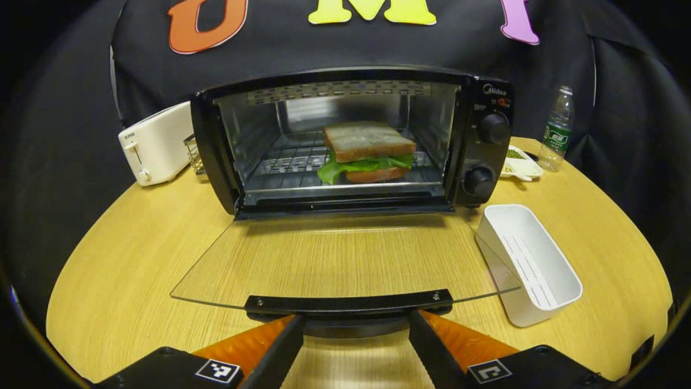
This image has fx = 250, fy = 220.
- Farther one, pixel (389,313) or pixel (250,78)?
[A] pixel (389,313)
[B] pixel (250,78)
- [B]
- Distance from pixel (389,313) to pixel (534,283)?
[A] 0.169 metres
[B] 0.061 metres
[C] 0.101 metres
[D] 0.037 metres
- [A]
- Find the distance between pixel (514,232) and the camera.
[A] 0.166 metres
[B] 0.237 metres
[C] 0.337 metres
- [B]
